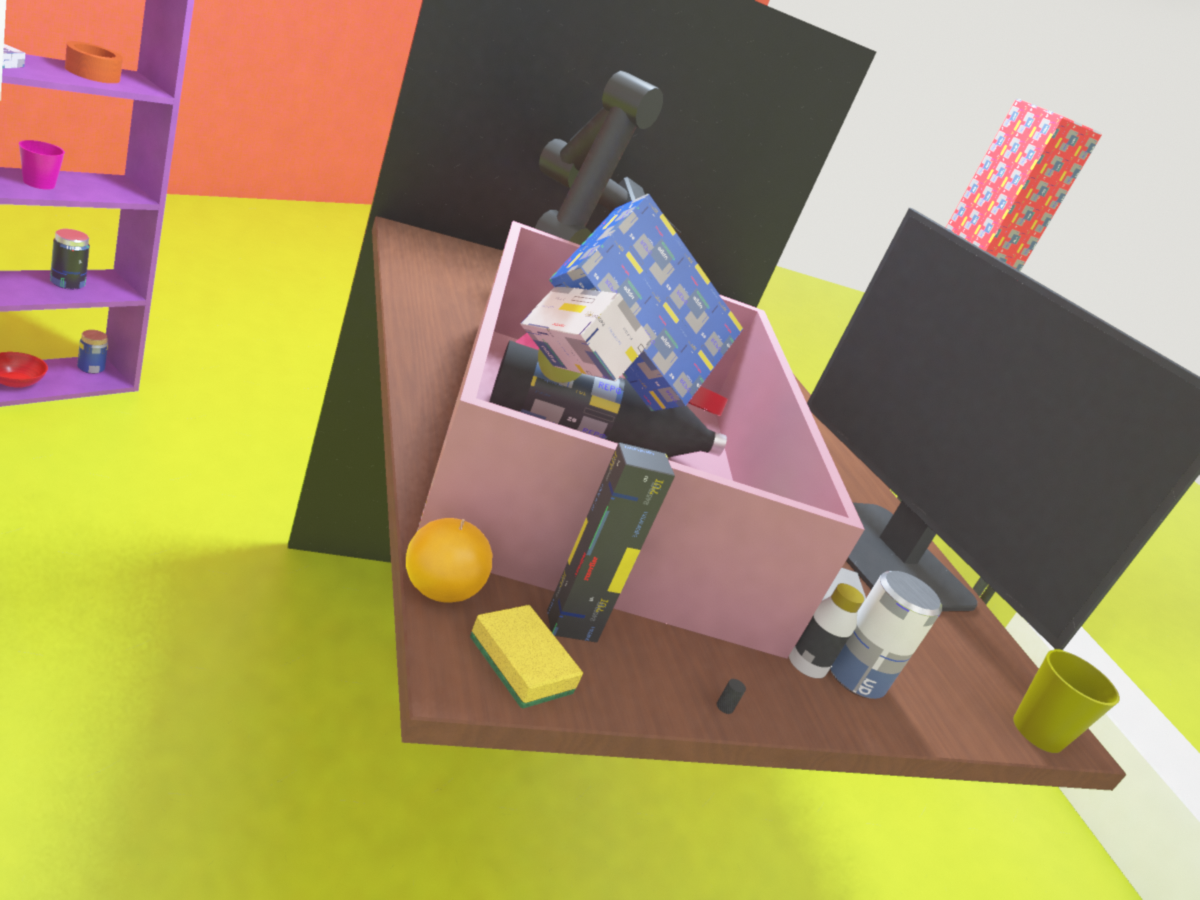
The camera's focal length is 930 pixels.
The depth of the cup at [1060, 704] is 0.96 m.
The depth of the bottle at [827, 631] is 0.93 m.
From the camera's viewpoint, the farther of the surface at [1007, 177] and the sponge at [525, 656] is the surface at [1007, 177].
